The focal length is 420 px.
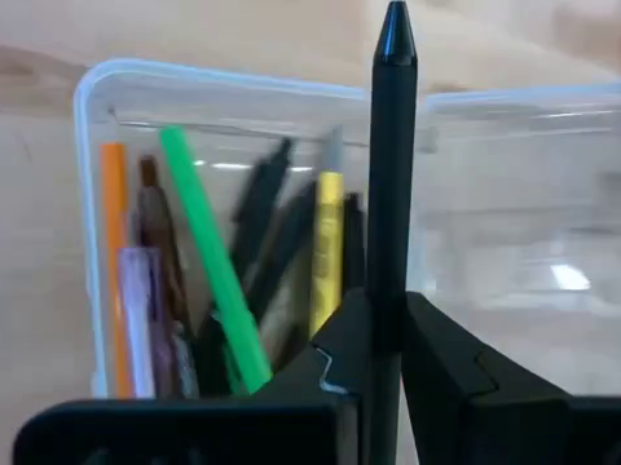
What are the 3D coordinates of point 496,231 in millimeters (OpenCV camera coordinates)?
(135, 0, 294)

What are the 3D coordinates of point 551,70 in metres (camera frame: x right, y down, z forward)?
(0.203, -0.137, 0.336)

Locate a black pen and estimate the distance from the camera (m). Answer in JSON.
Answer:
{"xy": [391, 194], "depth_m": 0.088}

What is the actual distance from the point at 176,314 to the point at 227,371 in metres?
0.032

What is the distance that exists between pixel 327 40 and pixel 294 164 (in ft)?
0.238

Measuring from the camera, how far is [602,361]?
13.76 inches

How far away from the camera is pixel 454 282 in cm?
27.2

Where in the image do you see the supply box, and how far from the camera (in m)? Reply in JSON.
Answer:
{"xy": [537, 233], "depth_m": 0.317}

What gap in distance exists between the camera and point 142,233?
0.571ft

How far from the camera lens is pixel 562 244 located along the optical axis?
0.331 m

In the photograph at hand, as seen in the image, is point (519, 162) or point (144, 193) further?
point (519, 162)

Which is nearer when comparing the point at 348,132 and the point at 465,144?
the point at 348,132

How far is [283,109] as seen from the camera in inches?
8.38

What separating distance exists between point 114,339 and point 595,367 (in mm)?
380

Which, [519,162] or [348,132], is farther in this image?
[519,162]

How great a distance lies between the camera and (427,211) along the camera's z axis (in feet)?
0.856

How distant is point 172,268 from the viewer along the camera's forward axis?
0.175 meters

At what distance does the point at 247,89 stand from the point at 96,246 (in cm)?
9.7

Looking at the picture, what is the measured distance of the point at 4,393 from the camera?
156 mm
